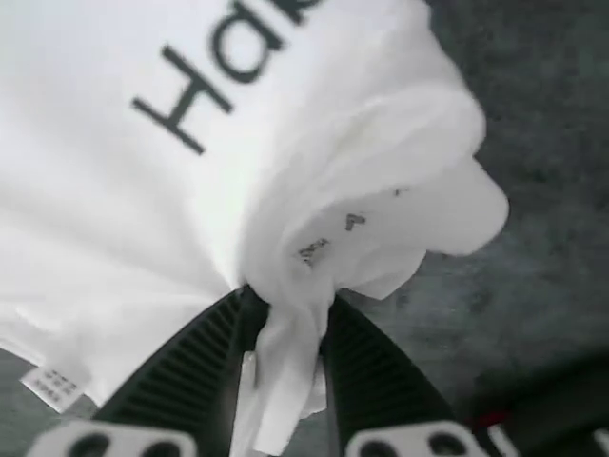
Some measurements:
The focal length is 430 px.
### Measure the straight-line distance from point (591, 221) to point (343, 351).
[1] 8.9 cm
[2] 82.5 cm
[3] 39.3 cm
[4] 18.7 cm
[1] 8.9 cm

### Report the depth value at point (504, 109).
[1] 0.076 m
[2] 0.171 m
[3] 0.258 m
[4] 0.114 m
[4] 0.114 m

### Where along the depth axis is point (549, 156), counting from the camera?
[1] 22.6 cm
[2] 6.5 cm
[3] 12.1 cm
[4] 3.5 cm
[3] 12.1 cm

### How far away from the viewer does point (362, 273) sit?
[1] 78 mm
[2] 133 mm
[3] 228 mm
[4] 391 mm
[2] 133 mm

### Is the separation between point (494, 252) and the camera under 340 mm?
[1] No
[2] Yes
[2] Yes

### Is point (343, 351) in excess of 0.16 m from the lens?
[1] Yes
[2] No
[2] No

